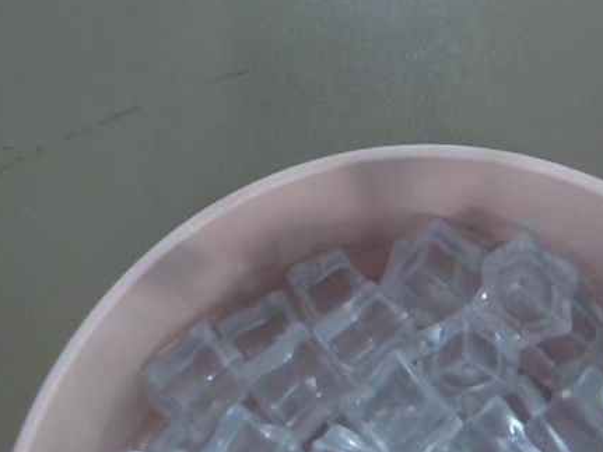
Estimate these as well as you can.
viewer distance to the point at <182, 193> - 0.28 metres
depth of the point at <550, 258> - 0.18 metres
the point at <437, 16> camera distance - 0.27 metres
